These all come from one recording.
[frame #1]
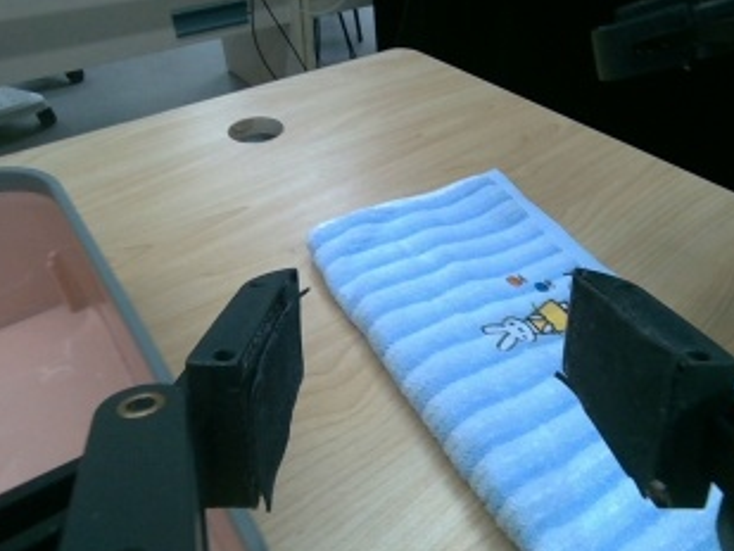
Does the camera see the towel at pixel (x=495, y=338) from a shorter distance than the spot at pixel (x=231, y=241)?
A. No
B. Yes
B
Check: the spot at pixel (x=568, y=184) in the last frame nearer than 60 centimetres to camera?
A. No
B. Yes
B
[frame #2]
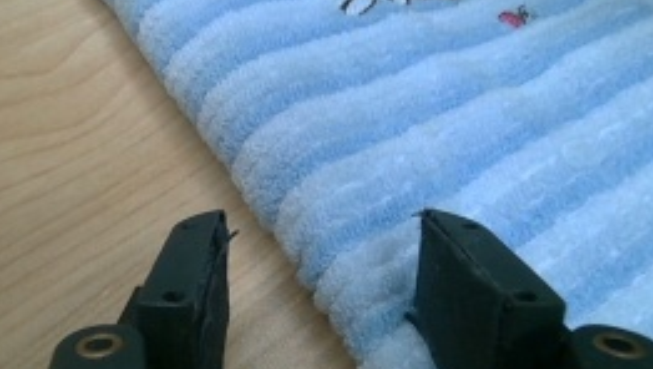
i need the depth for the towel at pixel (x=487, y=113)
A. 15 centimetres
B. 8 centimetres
A
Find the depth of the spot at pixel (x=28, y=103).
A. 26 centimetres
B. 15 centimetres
B
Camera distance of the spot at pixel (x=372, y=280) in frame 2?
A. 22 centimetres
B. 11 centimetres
B
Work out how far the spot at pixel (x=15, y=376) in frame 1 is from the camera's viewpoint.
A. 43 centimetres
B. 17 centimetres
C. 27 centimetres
C
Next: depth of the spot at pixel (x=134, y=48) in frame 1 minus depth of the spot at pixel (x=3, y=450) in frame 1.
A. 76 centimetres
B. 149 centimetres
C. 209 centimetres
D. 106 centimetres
D
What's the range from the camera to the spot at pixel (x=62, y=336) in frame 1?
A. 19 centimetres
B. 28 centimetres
B
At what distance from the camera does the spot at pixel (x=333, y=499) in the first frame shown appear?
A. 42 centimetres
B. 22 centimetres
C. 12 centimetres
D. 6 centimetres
B
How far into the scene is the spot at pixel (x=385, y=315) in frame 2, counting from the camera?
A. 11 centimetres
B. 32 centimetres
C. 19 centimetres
A
